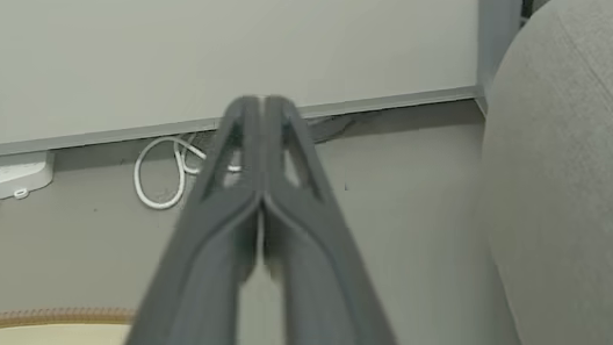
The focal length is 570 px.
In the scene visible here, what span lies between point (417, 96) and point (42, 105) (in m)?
0.528

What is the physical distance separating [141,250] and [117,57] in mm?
255

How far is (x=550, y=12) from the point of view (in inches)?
17.08

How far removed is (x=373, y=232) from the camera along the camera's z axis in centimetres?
72.5

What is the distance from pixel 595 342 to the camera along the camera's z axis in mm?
313

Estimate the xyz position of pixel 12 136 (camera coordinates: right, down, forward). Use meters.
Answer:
(-0.437, -0.052, 0.816)

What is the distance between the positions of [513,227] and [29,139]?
685 mm

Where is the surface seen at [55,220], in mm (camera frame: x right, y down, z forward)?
(-360, 68, 810)

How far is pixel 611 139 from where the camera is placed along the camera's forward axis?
0.323 metres

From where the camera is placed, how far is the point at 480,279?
2.161 ft

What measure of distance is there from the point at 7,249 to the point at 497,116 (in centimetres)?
65.9

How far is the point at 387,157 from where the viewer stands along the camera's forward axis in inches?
32.49

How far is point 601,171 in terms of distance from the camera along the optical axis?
0.321 meters

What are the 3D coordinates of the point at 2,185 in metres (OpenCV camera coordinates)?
(-0.463, 0.021, 0.848)

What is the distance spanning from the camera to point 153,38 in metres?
0.717

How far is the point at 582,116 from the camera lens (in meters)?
0.349
